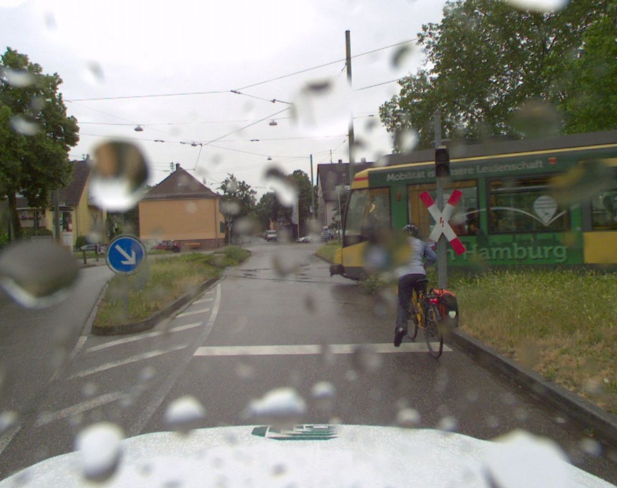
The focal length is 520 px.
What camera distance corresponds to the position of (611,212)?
34.9 ft

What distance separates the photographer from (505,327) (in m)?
6.84

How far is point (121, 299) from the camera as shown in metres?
10.9

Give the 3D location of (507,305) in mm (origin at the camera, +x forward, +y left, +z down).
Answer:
(7591, -2844, 863)

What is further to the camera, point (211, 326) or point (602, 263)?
point (602, 263)

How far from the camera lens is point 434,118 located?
30.8 metres

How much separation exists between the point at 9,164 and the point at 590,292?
87.1 ft

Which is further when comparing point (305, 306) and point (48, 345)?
point (305, 306)

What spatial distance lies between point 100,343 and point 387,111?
6658 millimetres

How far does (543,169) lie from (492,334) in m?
6.42

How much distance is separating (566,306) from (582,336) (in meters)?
0.67

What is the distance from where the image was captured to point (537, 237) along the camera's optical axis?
1123 cm

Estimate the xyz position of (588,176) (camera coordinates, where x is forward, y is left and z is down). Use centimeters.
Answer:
(1309, -692, -166)

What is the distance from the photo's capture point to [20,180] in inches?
1170

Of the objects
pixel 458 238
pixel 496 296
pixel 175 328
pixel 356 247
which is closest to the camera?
pixel 496 296

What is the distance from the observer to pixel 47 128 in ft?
95.1

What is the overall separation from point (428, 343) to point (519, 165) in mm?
6500

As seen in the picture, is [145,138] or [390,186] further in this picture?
[390,186]

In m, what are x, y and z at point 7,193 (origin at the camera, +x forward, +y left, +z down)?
(28.84, 17.32, -2.90)

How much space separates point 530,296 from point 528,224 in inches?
182

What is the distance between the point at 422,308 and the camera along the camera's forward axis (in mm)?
6345

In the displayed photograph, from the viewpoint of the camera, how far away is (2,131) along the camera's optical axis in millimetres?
21607

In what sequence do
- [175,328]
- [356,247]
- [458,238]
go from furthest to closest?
[356,247], [458,238], [175,328]
